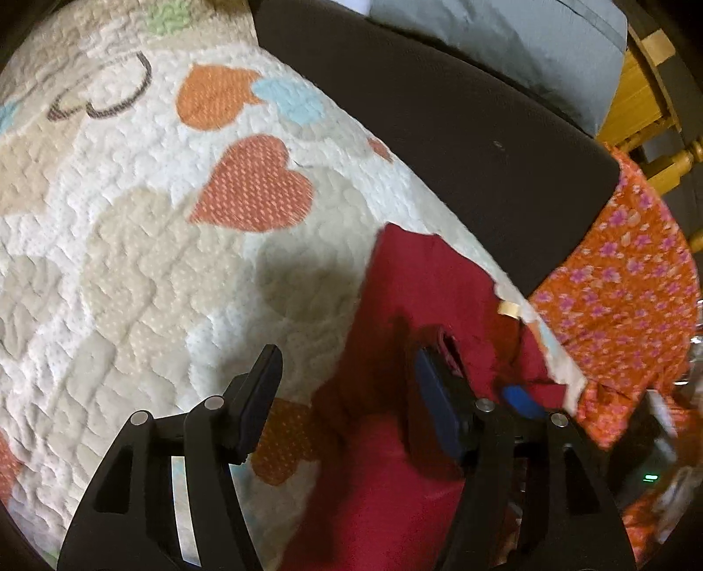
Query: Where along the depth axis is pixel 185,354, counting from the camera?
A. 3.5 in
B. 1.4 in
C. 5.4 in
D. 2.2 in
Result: C
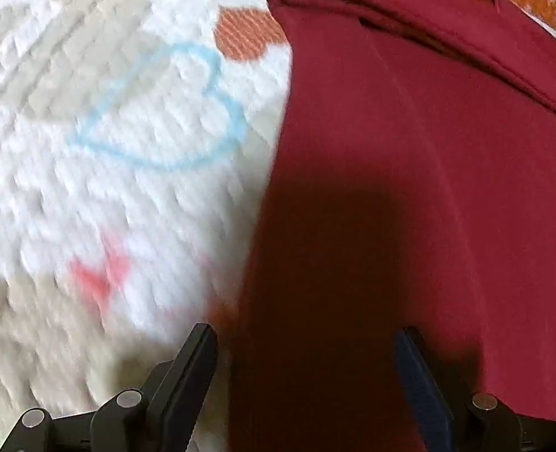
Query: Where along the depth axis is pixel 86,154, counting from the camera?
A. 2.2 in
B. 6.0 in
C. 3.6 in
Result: B
